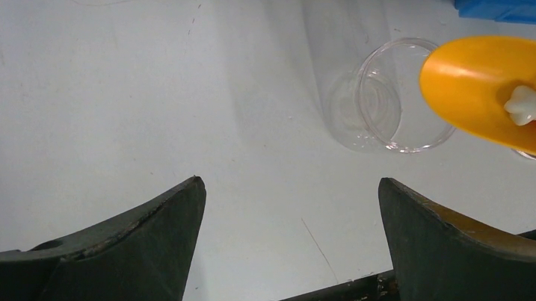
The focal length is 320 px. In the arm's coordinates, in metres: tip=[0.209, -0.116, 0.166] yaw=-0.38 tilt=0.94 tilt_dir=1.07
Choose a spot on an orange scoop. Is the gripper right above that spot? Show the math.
Orange scoop: pixel (477, 67)
Going straight down, the gripper lands at: (263, 173)
Error right in the picture ~ 0.118 m
Error up in the picture ~ 0.066 m
Picture right, in the arm's axes = (cos(yaw), sin(yaw)) = (cos(-0.38), sin(-0.38)) = (0.929, -0.371)
Picture up, in the arm's axes = (-sin(yaw), cos(yaw)) = (0.371, 0.929)
Move = error right * picture right + error up * picture up = 0.118 * (0.929, -0.371) + 0.066 * (0.371, 0.929) = (0.134, 0.018) m
Goal = tip + move = (0.209, -0.116) + (0.134, 0.018) = (0.343, -0.098) m
Length of the move = sqrt(0.134**2 + 0.018**2) = 0.135 m
Lined up (within 0.02 m)? 0.135 >= 0.02, so no
